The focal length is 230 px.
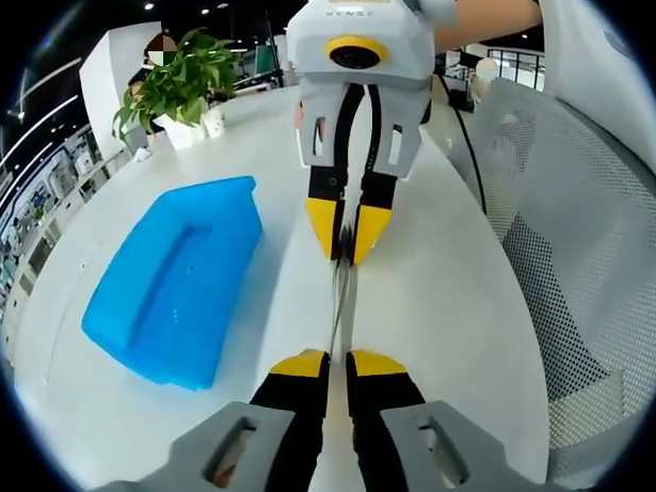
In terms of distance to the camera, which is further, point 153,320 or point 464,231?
point 464,231

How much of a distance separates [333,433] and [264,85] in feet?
10.819

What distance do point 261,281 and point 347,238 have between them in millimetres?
78

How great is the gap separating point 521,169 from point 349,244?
226mm

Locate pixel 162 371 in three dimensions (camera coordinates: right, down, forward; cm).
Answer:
(-7.9, 5.8, 7.2)

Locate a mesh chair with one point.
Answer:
(588,271)

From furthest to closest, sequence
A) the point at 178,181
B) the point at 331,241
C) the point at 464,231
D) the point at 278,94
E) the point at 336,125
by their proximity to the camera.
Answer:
the point at 278,94
the point at 178,181
the point at 464,231
the point at 331,241
the point at 336,125

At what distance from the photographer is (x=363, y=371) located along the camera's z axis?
0.281 ft

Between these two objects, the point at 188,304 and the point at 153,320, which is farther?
the point at 153,320

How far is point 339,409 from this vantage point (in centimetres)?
10.1

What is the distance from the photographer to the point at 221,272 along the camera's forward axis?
14.0 cm

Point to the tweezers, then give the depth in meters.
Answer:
[338,303], 0.149 meters

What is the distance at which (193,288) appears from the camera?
0.109 metres

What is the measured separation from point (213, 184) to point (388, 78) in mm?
167

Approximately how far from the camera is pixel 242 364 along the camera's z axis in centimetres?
12.3

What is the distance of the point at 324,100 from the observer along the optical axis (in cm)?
12.2

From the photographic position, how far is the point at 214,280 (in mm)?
132

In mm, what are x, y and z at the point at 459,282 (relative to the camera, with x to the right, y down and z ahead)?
(99, 27, 148)

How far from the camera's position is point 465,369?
104 mm
